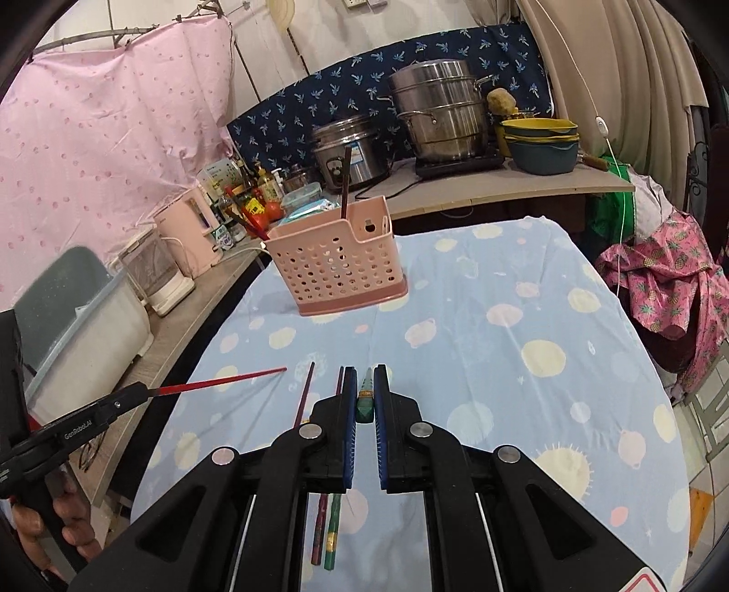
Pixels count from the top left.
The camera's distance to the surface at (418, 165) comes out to 80 centimeters.
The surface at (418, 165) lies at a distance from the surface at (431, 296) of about 58 centimeters.
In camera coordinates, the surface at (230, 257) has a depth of 72 centimeters.
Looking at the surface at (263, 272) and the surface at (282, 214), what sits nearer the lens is the surface at (263, 272).
